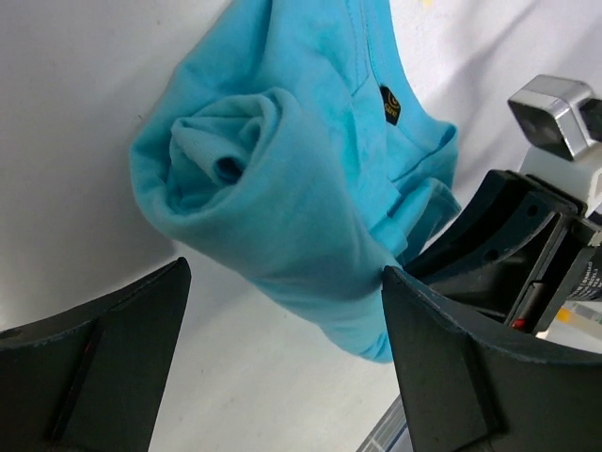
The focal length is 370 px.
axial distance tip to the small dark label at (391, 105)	106 millimetres.
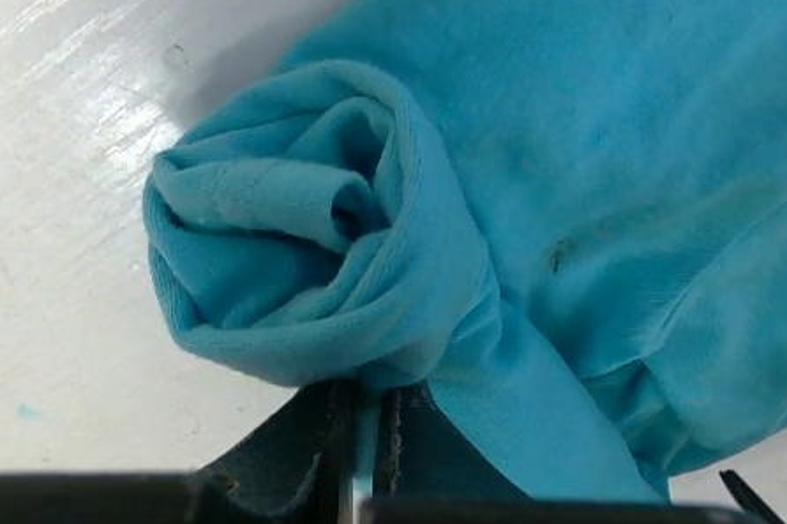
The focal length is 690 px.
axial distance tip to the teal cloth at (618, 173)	26 millimetres.
